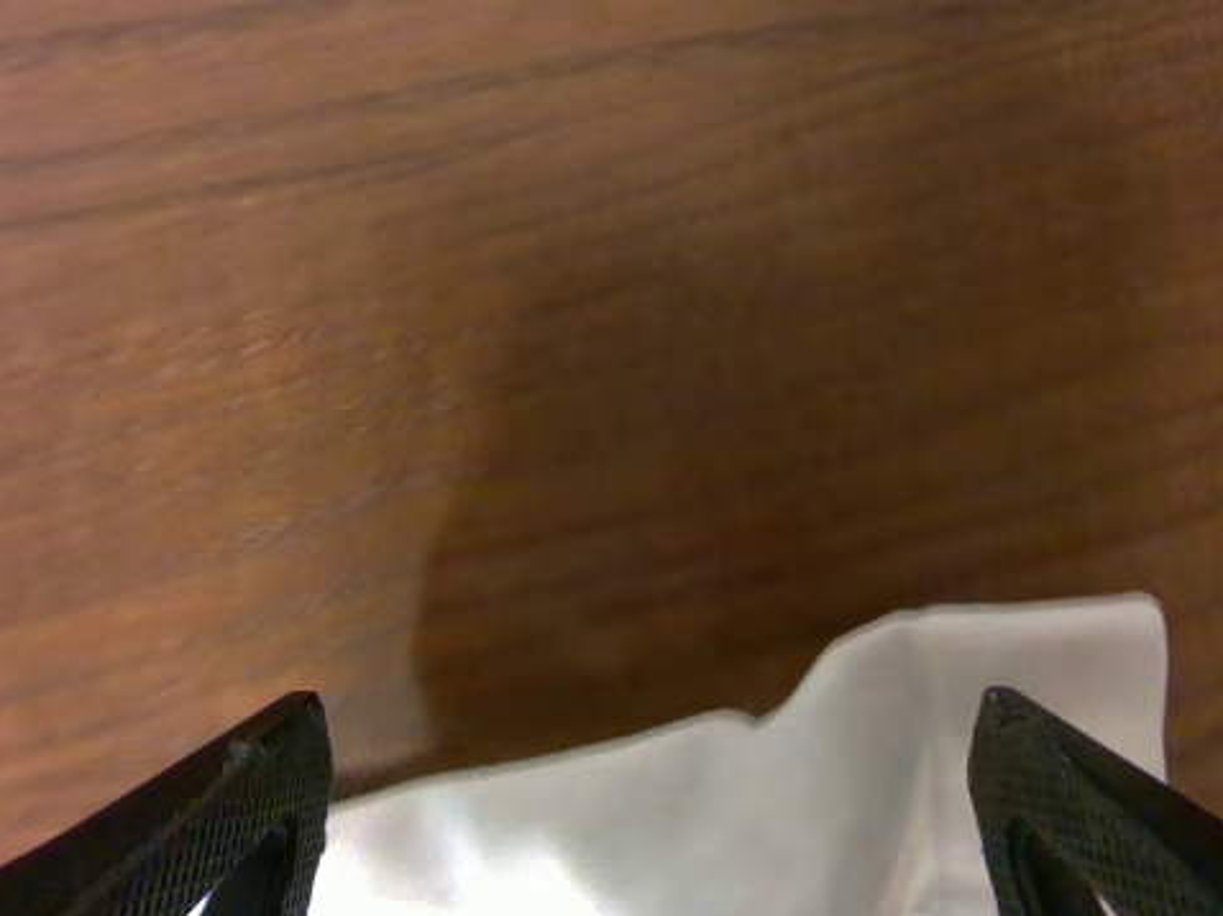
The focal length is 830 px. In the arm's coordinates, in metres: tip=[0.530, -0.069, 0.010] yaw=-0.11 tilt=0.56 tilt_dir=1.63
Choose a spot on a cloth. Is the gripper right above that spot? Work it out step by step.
Cloth: at (791, 817)
Going straight down, the gripper lands at: (656, 730)
Error right in the picture ≈ 0.017 m
Error up in the picture ≈ -0.010 m
Picture right, in the arm's axes = (cos(yaw), sin(yaw)) = (cos(-0.11), sin(-0.11)) = (0.994, -0.110)
Picture up, in the arm's axes = (-sin(yaw), cos(yaw)) = (0.110, 0.994)
Move = error right × picture right + error up × picture up = 0.017 × (0.994, -0.110) + (-0.010) × (0.110, 0.994) = (0.016, -0.012) m
Goal = tip + move = (0.530, -0.069) + (0.016, -0.012) = (0.546, -0.081) m
Length of the move = √(0.016² + (-0.012)²) = 0.02000 m
Lined up (within 0.02 m)? 0.02000 ≥ 0.02, so no
